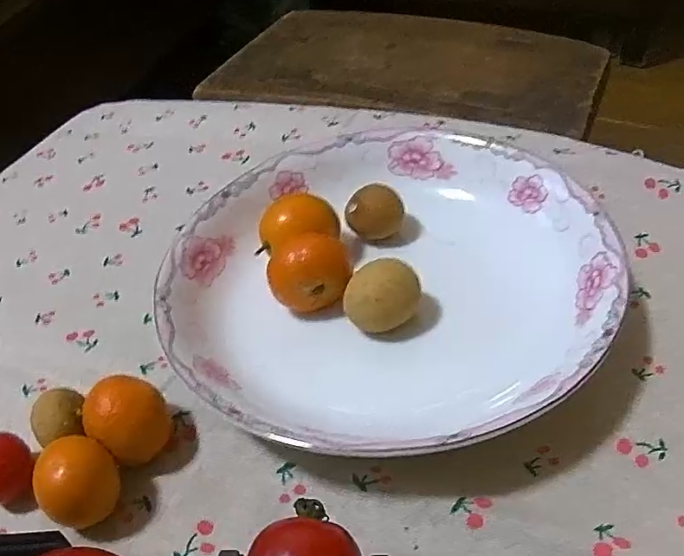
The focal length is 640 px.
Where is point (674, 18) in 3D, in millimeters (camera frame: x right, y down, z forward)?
(633, -533, 1058)

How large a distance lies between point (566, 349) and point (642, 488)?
5.6cm

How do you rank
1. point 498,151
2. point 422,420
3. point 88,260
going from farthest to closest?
point 88,260
point 498,151
point 422,420

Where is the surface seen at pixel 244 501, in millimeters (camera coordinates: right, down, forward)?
(-34, 78, 214)

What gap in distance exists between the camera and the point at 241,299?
277mm

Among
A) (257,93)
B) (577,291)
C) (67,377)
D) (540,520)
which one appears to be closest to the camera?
(540,520)

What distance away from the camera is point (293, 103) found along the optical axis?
0.429 meters

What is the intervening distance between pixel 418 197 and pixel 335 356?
0.332ft

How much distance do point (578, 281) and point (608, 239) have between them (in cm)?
2.1

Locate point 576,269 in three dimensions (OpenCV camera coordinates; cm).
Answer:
(9.4, -0.6, 25.0)

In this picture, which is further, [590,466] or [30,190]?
[30,190]

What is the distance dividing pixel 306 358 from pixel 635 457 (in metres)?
0.131

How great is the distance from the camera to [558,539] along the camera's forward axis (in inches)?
7.42

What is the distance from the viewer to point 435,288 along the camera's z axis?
271 mm

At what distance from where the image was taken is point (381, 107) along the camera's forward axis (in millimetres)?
404

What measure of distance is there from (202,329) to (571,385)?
0.143 m

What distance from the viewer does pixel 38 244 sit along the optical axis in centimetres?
35.2

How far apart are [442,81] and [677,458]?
0.296 metres

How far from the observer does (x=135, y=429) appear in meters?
0.216

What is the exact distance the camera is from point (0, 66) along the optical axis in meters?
0.494

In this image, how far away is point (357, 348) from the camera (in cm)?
25.3

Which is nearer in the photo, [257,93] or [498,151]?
[498,151]

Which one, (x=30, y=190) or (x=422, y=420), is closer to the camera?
(x=422, y=420)
